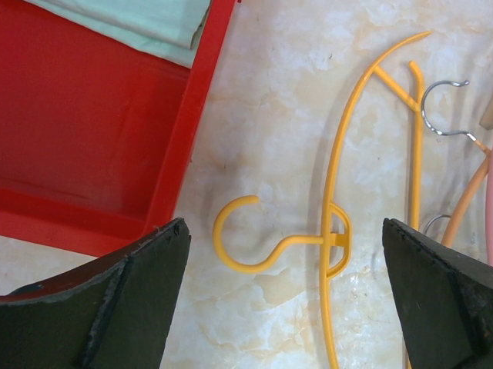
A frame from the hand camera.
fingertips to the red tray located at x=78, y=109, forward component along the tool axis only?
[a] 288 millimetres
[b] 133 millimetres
[b]

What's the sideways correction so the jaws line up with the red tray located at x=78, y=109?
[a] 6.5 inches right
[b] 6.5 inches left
[b]

